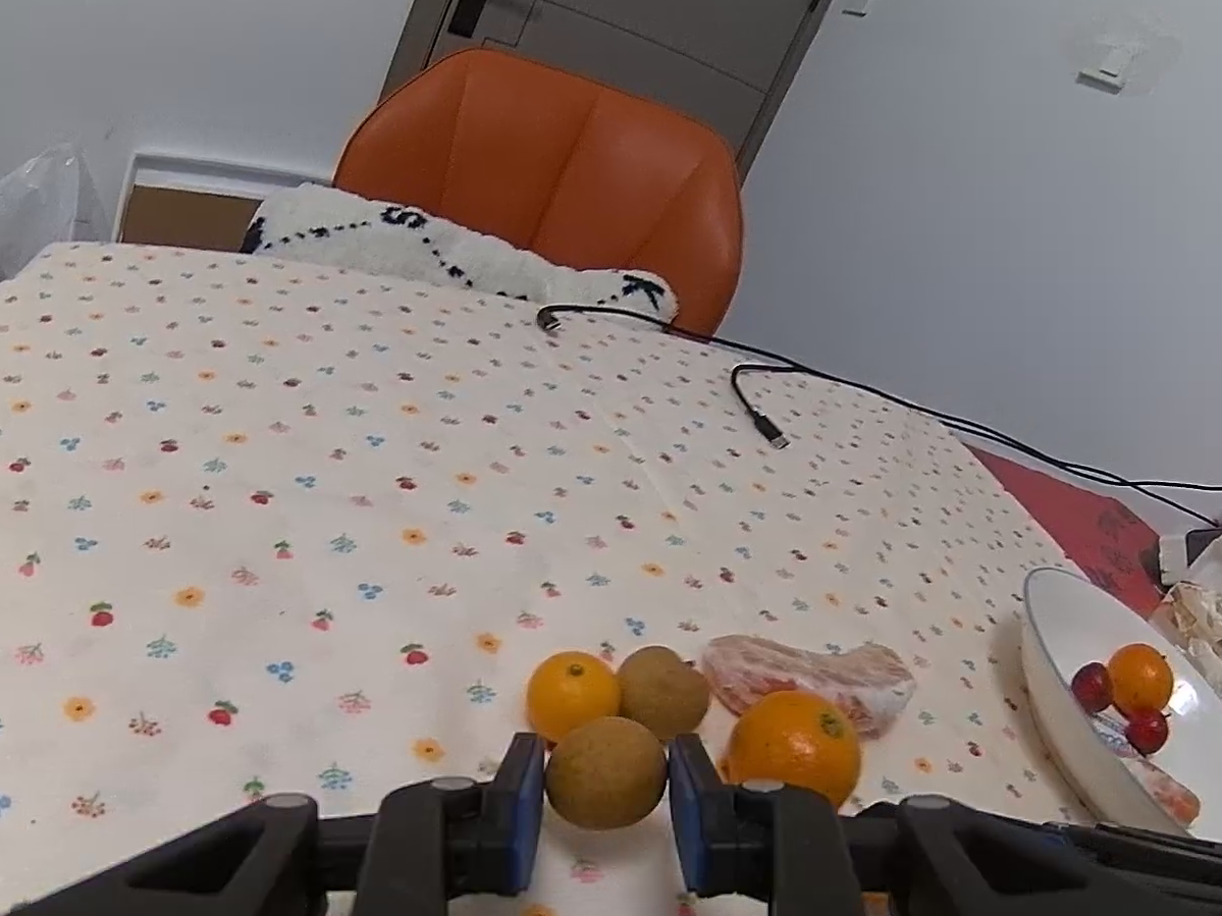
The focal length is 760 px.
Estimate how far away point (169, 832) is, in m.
0.14
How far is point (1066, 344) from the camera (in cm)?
96.6
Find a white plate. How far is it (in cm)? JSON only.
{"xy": [1073, 621], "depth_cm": 36.1}
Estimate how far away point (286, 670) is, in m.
0.18
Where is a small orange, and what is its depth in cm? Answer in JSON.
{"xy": [801, 740], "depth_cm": 19.3}
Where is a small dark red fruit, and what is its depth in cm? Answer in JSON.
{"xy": [1090, 681], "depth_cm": 31.7}
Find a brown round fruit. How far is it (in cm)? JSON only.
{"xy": [603, 776], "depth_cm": 14.6}
